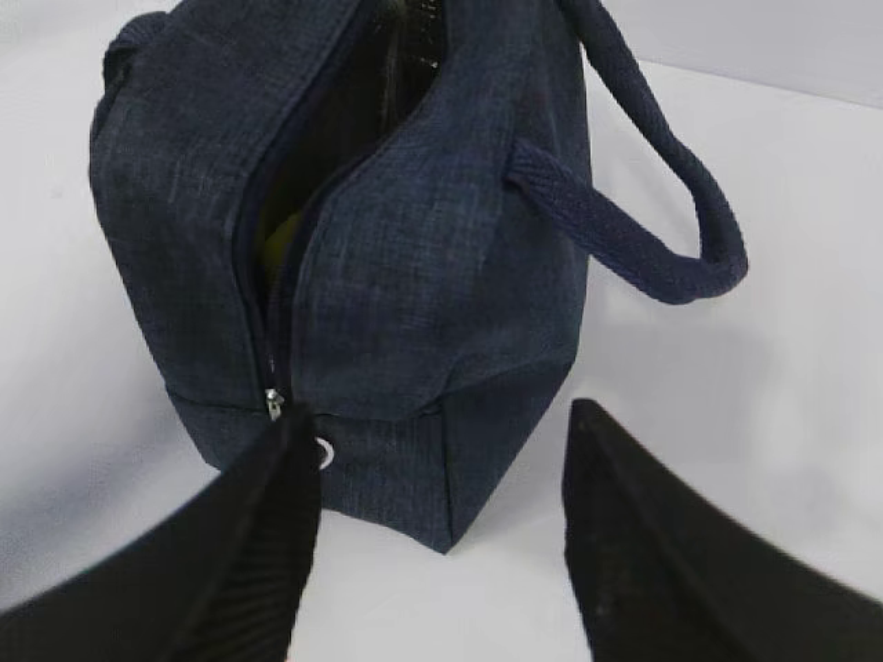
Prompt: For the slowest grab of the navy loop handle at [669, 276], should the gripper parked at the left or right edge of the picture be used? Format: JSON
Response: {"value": "left"}

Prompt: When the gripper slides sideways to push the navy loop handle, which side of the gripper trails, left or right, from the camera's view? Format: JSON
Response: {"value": "left"}

